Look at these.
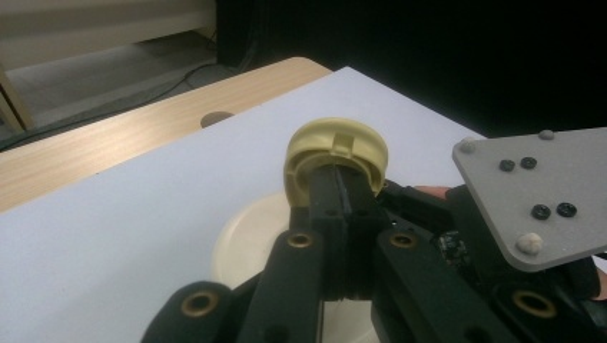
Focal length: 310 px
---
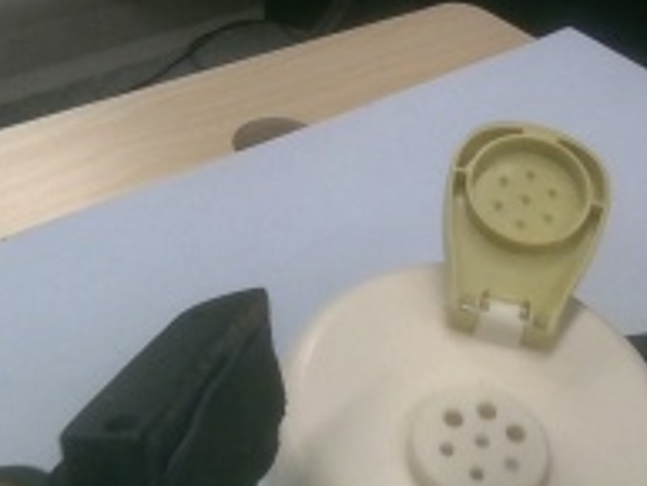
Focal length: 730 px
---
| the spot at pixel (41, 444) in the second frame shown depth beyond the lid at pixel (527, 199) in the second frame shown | 10.8 cm. |
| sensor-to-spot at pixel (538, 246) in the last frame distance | 13.5 cm. |
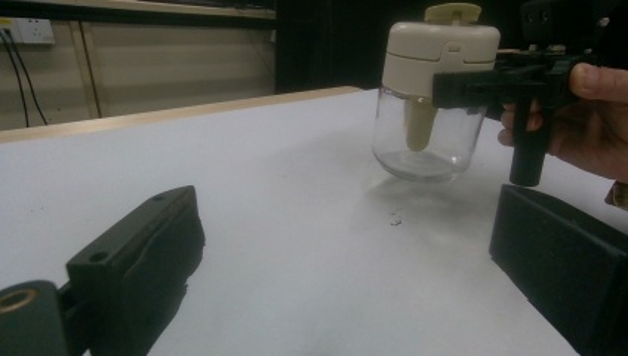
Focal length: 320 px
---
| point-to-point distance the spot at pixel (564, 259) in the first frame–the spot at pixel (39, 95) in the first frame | 181.4 cm. |
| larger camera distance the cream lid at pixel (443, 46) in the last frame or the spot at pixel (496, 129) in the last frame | The spot at pixel (496, 129) in the last frame. |
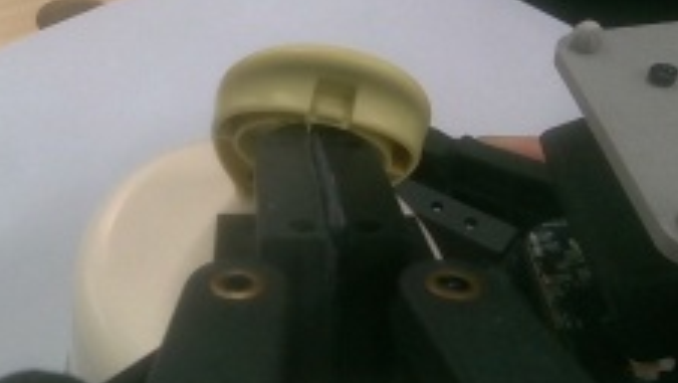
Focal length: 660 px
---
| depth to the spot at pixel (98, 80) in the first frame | 149.8 cm. |
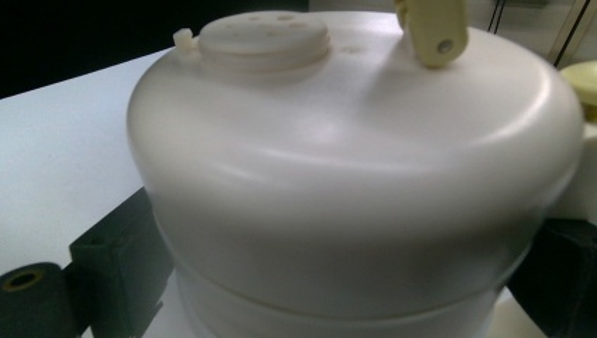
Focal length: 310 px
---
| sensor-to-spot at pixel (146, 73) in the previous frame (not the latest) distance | 32.6 cm. |
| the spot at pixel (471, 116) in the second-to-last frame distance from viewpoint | 37.5 cm. |
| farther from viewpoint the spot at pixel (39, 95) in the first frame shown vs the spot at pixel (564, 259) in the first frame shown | The spot at pixel (39, 95) in the first frame shown. |
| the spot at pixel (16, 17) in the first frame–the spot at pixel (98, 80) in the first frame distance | 50.7 cm. |
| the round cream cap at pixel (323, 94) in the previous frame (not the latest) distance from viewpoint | 10.7 cm. |
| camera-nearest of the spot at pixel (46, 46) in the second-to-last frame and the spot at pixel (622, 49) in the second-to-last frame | The spot at pixel (622, 49) in the second-to-last frame. |
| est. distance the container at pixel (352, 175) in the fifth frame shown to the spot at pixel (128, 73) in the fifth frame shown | 40.1 cm. |
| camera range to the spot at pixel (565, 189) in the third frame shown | 36.9 cm. |
